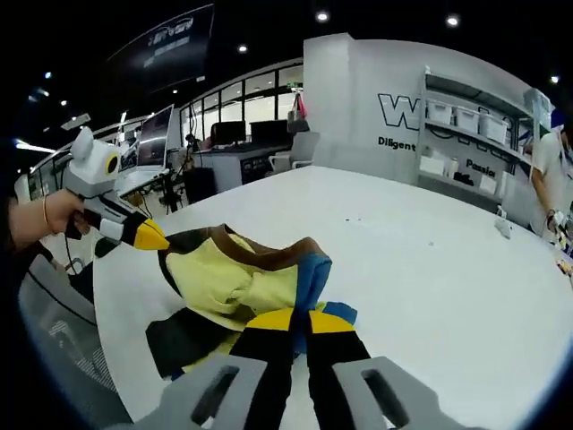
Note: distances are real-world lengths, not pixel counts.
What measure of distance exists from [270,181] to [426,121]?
1681mm

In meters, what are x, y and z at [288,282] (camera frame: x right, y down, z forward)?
(-0.006, 0.040, 0.125)

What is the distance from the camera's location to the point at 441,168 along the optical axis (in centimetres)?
145.7

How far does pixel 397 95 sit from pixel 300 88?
184.1 centimetres

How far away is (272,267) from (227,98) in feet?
17.23

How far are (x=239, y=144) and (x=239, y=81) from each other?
229.3cm

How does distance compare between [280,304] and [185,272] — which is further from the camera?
[185,272]

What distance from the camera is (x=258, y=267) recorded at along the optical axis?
0.14 metres

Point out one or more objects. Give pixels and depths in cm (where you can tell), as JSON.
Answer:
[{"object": "garment", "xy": [233, 282], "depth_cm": 14.0}, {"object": "wall", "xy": [358, 98], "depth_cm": 208.3}, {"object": "shelves", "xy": [466, 125]}]

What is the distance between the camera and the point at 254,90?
3347 mm

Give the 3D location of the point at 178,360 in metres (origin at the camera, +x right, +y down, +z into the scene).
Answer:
(-0.136, 0.155, 0.141)

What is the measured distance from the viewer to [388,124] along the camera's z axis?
6.742 feet

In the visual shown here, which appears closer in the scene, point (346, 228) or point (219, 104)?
point (346, 228)

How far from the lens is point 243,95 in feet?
11.58

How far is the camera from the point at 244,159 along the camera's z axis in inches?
82.02

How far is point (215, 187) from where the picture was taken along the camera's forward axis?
2.41 meters

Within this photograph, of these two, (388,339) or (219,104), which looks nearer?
(388,339)

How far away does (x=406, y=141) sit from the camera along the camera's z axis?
2.02m
